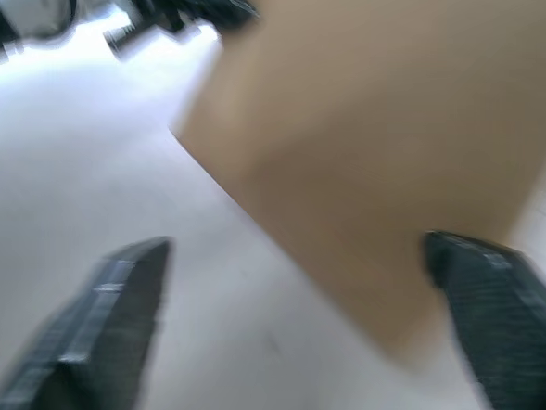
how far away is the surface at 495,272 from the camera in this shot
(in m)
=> Close to 0.073 meters.
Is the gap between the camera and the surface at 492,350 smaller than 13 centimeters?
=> Yep
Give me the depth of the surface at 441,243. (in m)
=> That's 0.094 meters.
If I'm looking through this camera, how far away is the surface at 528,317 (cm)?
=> Approximately 6.4 centimeters.
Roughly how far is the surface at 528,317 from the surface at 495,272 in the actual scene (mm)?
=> Best guess: 11 millimeters.
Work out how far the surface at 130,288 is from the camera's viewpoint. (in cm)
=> About 7.1 centimeters from the camera.
